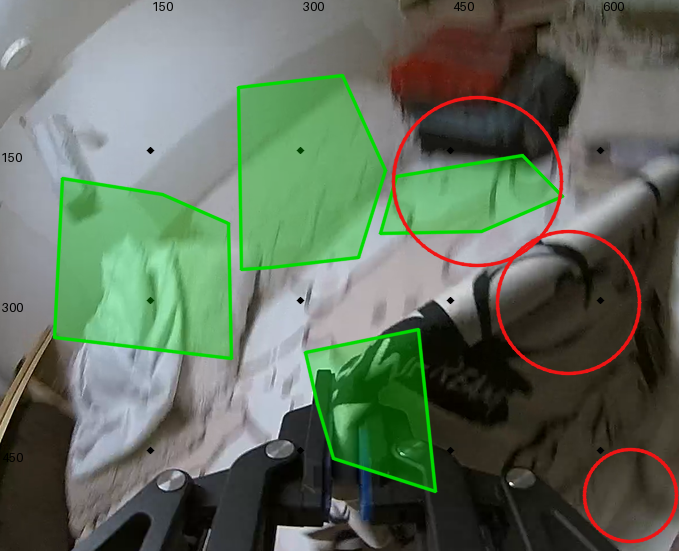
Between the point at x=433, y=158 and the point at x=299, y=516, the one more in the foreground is the point at x=299, y=516.
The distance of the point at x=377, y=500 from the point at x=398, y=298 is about 47.1 cm.
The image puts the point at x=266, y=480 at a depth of 6.3 cm.
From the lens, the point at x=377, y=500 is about 6.1 cm away.
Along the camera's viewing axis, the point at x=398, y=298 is 52.4 cm out.
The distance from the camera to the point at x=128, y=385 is 56.3 cm.
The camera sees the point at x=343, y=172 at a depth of 81.8 cm.
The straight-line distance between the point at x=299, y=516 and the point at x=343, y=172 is 81.4 cm.
